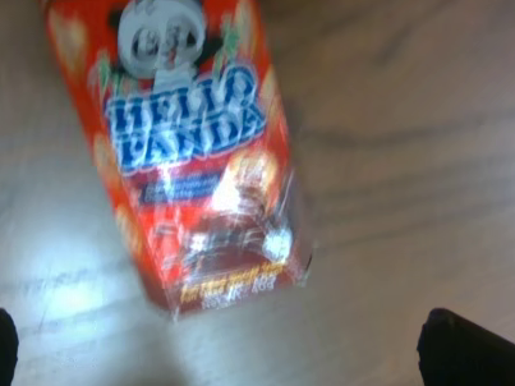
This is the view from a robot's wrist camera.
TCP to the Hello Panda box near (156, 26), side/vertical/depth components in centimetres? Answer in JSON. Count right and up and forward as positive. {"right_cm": -1.9, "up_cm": 6.4, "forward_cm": 7.1}
